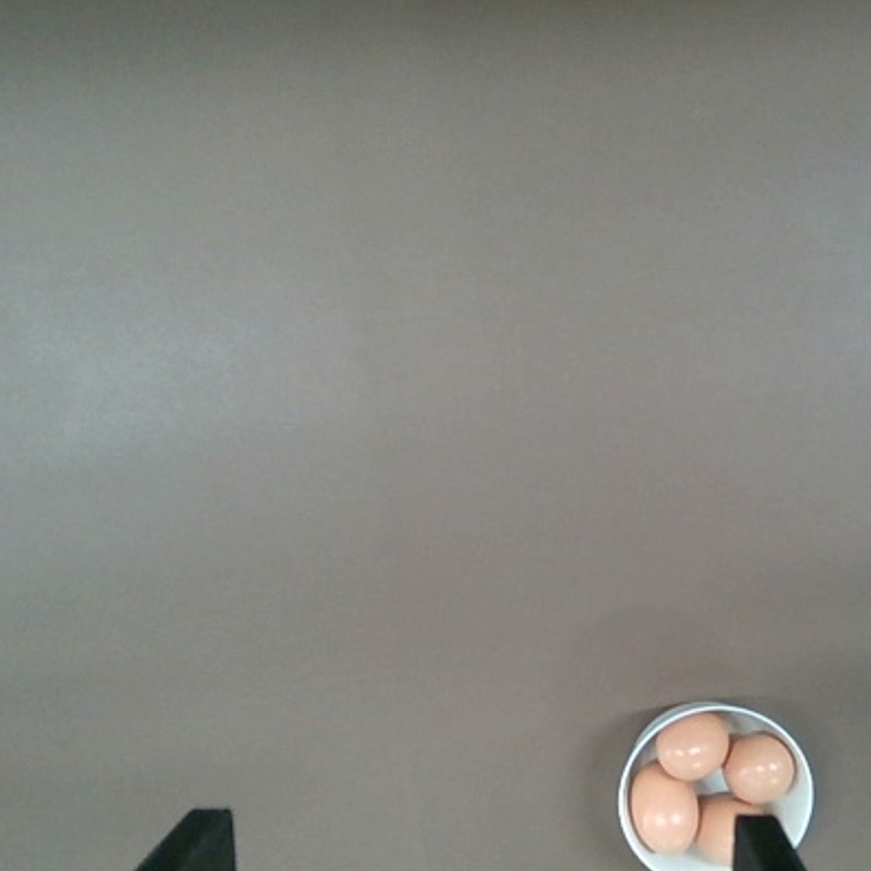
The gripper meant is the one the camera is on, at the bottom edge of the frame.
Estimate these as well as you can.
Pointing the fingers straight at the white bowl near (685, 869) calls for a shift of 9.9 cm right and 19.2 cm down.
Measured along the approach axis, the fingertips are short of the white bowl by 33.3 cm.
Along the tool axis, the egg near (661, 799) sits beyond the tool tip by 33.3 cm.
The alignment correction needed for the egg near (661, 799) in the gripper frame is 8.3 cm right and 14.7 cm down.
